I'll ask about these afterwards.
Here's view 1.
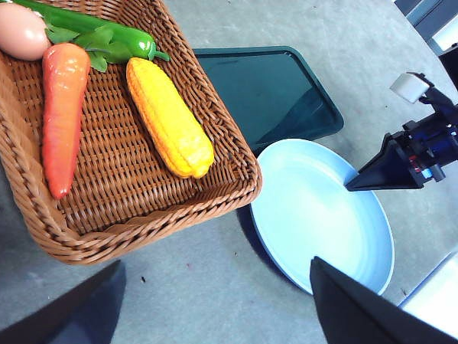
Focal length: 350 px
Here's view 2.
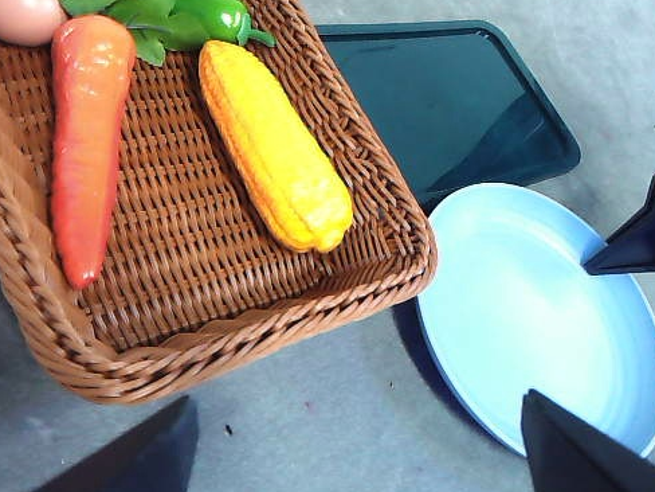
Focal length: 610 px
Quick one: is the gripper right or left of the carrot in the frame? right
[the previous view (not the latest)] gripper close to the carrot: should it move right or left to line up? left
